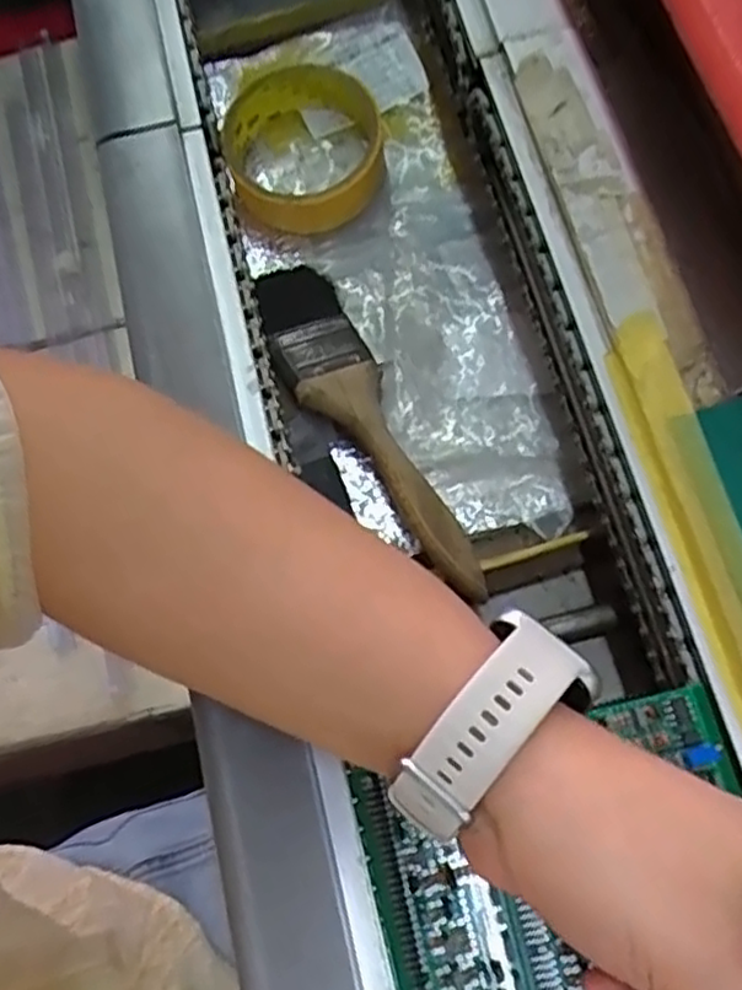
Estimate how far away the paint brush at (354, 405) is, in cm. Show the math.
Edge pixels: (277, 271), (471, 603)
Physical size across the view ≈ 18.9 cm
Size in the image = √((471 − 277)² + (603 − 271)²) = 385 px
Focal length ≈ 790 px
Depth = focal length × physical size / size in the image = 790 × 18.9 / 385 = 38.8 cm
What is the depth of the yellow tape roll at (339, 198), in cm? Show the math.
Edge pixels: (303, 63), (303, 235)
Physical size across the view ≈ 9.5 cm
Size in the image = 235 − 63 = 172 px
Depth = focal length × physical size / size in the image = 790 × 9.5 / 172 = 43.6 cm
